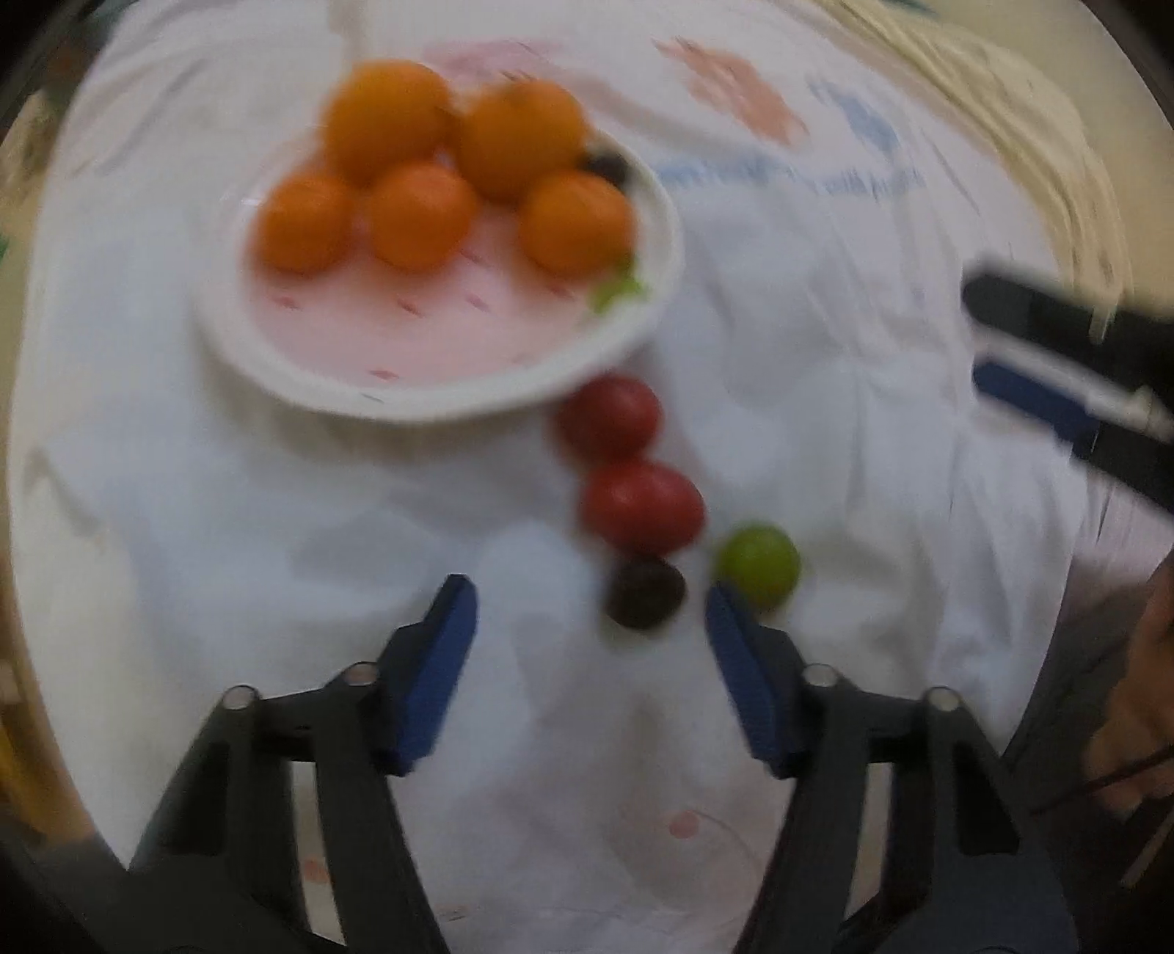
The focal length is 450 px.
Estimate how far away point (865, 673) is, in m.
0.138
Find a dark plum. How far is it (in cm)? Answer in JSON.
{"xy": [643, 593], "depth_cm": 13.8}
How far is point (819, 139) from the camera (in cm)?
24.2
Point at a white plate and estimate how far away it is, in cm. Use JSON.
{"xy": [469, 382], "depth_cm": 13.2}
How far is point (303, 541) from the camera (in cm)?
12.1
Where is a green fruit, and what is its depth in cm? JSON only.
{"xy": [757, 563], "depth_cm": 14.0}
